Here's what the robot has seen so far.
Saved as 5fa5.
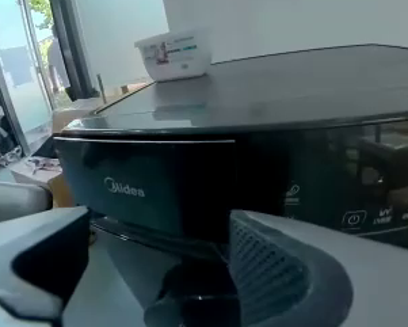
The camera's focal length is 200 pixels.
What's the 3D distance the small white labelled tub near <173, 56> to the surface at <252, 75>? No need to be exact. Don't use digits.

nineteen centimetres

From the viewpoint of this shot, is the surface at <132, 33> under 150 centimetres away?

yep

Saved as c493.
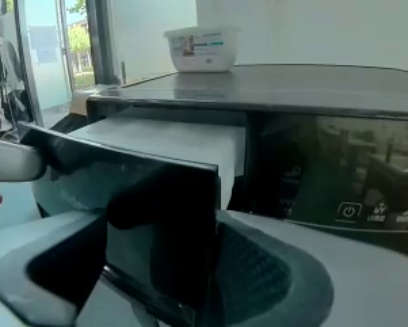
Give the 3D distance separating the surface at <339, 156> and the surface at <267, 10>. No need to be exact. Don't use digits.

ninety-two centimetres

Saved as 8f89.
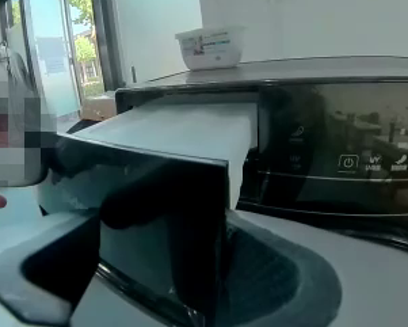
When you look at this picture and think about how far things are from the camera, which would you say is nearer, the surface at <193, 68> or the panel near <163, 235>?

the panel near <163, 235>

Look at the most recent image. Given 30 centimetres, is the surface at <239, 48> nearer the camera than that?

nope

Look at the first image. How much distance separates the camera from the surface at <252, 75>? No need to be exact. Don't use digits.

twenty-three centimetres

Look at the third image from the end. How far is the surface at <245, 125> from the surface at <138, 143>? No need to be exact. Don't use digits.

eight centimetres

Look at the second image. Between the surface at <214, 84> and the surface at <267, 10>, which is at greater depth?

the surface at <267, 10>

